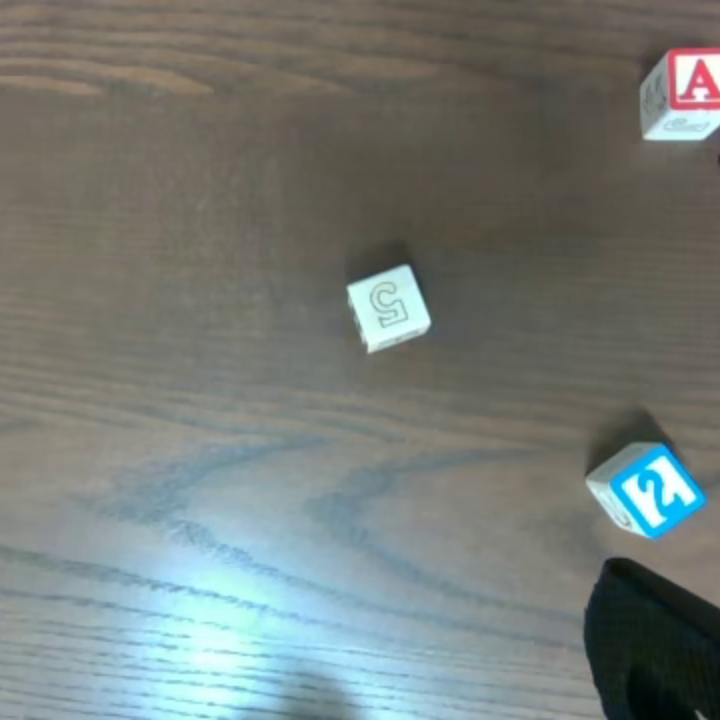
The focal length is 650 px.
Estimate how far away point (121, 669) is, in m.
0.318
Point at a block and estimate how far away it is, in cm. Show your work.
Location: (689, 93)
Endpoints: (690, 49), (690, 139)
Size in pixels = 139 - 49 = 90 px
True size ≈ 4.0 cm
Distance from the camera = focal length · true size / size in pixels = 650 · 4.0 / 90 = 28.9 cm
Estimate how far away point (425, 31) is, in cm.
33.6
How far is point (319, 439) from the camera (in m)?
0.320
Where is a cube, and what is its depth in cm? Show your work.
Location: (387, 303)
Endpoints: (376, 274), (400, 340)
Size in pixels = √((400 - 376)² + (340 - 274)²) = 70 px
True size ≈ 3.2 cm
Distance from the camera = focal length · true size / size in pixels = 650 · 3.2 / 70 = 29.7 cm
